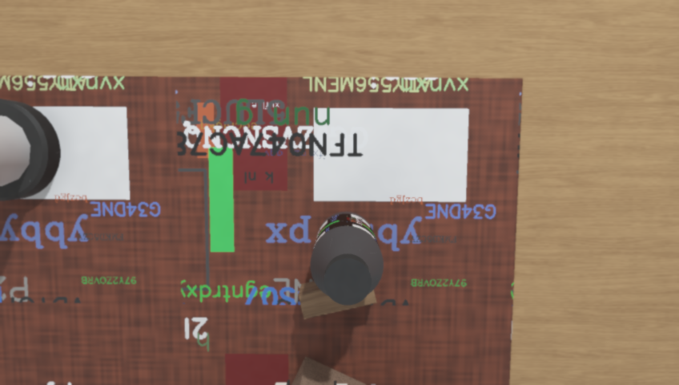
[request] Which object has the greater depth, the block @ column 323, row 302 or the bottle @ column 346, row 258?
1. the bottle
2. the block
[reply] 2. the block
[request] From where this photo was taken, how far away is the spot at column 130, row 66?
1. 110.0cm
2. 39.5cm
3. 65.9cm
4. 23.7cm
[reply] 1. 110.0cm
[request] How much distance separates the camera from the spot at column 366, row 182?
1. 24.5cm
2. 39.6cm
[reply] 2. 39.6cm
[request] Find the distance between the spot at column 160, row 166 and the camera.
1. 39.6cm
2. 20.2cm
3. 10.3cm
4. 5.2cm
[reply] 1. 39.6cm
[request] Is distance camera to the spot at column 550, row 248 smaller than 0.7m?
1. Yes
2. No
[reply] 2. No
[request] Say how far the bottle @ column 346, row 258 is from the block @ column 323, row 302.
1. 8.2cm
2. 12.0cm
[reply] 2. 12.0cm
